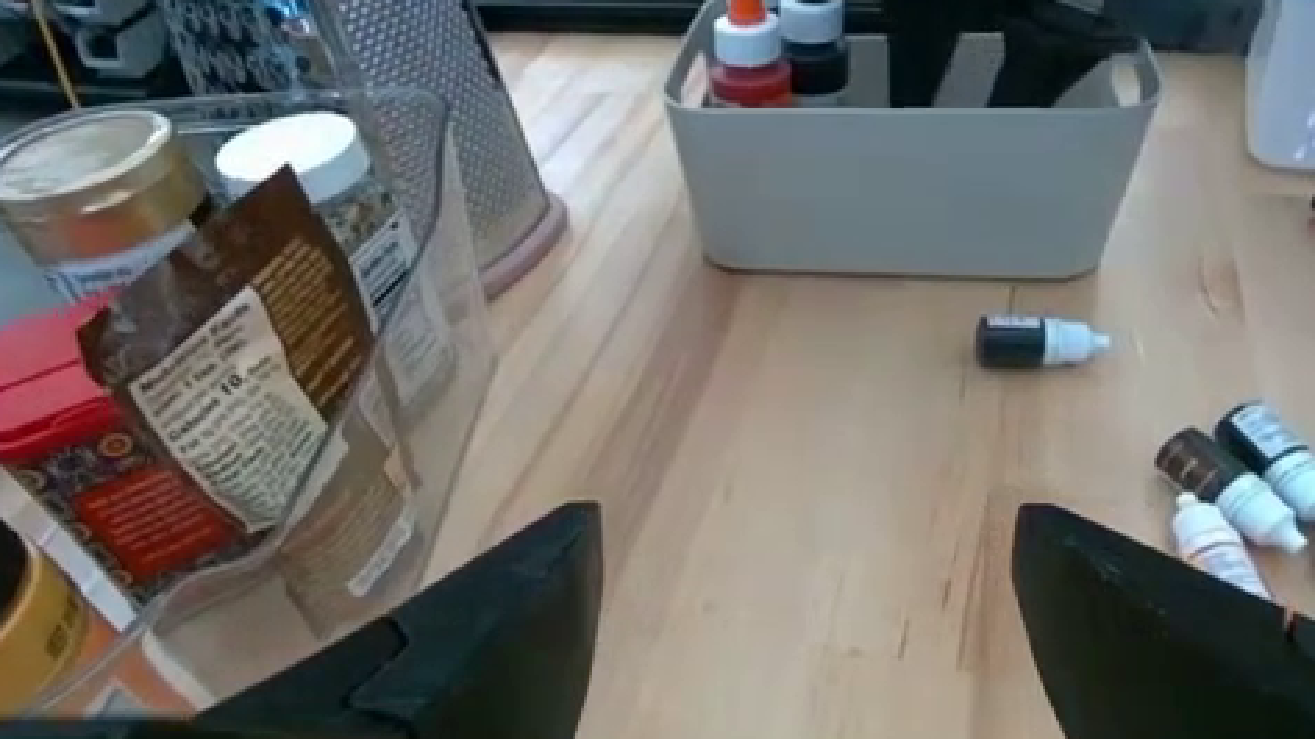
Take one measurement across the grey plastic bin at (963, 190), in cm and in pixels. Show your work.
True size ≈ 17.0 cm
Opposite edges: (672, 127), (1128, 178)
Apparent size = √((1128 − 672)² + (178 − 127)²) = 459 px
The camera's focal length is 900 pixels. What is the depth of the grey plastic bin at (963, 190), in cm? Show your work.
Distance from the camera = focal length × true size ÷ apparent size = 900 × 17.0 ÷ 459 = 33.3 cm
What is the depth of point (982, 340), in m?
0.34
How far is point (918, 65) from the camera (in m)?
0.35
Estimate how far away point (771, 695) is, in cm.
25.2
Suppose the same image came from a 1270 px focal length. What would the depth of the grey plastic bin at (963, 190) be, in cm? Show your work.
Distance from the camera = focal length × true size ÷ apparent size = 1270 × 17.0 ÷ 459 = 47.0 cm
